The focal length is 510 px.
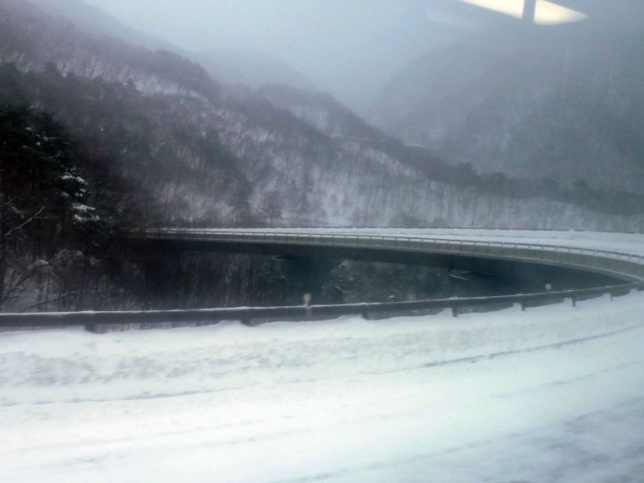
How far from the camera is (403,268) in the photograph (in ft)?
161

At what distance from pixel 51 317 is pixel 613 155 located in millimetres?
72890

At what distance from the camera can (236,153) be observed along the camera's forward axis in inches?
3018

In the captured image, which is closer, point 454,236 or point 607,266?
point 607,266

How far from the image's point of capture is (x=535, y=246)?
134 ft

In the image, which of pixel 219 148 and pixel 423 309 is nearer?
pixel 423 309

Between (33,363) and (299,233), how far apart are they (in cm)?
4387

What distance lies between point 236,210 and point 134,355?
61.1 m

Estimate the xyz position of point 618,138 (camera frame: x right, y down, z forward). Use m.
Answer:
(37.58, -13.08, 67.99)

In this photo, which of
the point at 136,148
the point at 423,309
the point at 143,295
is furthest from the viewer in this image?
the point at 136,148

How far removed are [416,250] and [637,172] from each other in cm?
3450

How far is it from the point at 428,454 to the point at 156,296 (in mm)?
36567

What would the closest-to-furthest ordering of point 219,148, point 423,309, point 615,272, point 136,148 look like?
1. point 423,309
2. point 615,272
3. point 136,148
4. point 219,148

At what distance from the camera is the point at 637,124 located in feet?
214

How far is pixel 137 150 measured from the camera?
164 ft

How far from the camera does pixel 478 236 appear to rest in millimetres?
56691

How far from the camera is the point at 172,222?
48.9 metres

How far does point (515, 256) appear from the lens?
124 feet

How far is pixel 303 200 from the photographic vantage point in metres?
78.9

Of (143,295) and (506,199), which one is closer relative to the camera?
(143,295)

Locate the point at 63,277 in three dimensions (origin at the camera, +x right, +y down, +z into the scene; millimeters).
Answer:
(-15837, 2234, 30258)

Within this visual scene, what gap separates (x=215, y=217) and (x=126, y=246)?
2234 centimetres

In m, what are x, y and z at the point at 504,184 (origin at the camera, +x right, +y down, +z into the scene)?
(27.20, -8.61, 78.83)
